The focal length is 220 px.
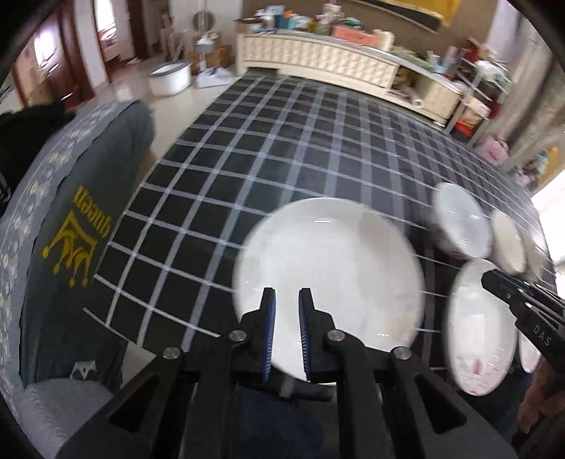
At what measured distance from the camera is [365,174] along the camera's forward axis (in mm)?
295

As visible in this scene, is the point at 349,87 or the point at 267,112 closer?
the point at 267,112

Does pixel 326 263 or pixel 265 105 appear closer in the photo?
pixel 326 263

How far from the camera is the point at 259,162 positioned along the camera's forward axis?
0.931 ft

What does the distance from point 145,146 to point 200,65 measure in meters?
1.23

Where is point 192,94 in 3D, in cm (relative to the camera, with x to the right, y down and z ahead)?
(-64.8, -98.6, 115.4)

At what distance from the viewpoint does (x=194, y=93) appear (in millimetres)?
1157

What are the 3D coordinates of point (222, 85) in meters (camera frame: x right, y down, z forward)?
(-0.447, -1.069, 1.216)

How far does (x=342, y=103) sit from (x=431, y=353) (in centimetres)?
48.0

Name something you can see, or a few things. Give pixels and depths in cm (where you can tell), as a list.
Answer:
- grey cover (71, 230)
- pink-spotted plate (480, 328)
- plain white plate (328, 275): 20.8 cm

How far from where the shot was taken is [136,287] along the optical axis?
0.19 meters

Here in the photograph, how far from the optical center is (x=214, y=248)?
0.727 ft

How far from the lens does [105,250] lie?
7.94 inches

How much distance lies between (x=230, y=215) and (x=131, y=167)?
0.42 meters

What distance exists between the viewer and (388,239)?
0.692ft

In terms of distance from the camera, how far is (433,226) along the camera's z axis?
231mm

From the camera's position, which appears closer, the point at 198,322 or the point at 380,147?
the point at 198,322

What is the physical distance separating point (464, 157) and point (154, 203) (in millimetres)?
664
